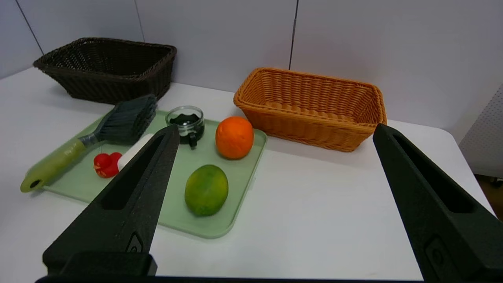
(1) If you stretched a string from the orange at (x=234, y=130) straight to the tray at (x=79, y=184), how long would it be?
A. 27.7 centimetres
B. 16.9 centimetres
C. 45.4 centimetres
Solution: A
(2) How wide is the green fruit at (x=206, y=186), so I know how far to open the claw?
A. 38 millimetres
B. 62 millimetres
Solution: B
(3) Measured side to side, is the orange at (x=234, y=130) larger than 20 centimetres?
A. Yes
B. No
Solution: B
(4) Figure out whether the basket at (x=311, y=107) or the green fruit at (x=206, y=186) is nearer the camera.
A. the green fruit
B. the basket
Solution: A
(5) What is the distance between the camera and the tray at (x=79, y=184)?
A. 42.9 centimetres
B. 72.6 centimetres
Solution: A
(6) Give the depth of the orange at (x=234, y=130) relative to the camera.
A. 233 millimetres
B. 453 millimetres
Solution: B
